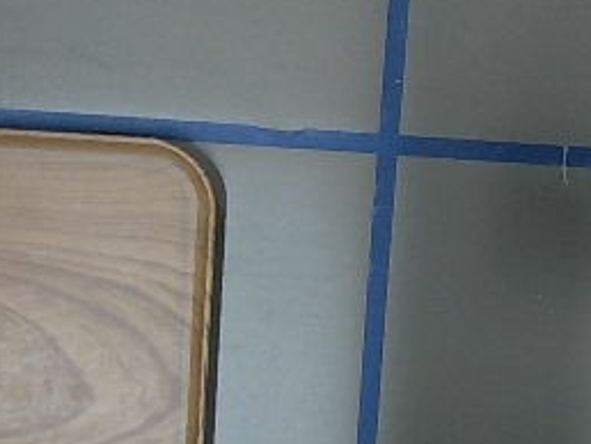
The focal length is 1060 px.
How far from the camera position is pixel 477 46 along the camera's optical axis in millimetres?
513

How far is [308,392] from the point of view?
529mm

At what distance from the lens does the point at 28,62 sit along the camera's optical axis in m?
0.523

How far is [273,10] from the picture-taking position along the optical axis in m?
0.516

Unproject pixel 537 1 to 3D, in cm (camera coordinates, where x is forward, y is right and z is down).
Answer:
(51.0, 11.7, -10.7)

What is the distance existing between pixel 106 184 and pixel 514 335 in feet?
0.703

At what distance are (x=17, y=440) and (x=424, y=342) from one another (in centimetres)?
20.9

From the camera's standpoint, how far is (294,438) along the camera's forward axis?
0.531 m

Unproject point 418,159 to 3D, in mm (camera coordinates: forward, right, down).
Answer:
(518, 60, -31)

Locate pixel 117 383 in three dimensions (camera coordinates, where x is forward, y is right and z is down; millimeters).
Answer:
(530, -88, 80)

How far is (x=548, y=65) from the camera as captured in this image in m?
0.512

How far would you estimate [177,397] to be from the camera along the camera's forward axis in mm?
529

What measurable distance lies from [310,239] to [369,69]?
87 mm

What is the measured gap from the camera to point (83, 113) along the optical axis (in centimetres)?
52.4

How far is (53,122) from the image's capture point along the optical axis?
1.720ft

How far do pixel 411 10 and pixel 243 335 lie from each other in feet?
0.586

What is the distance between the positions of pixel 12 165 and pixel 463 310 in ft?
0.759

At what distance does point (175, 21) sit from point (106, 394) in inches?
7.32
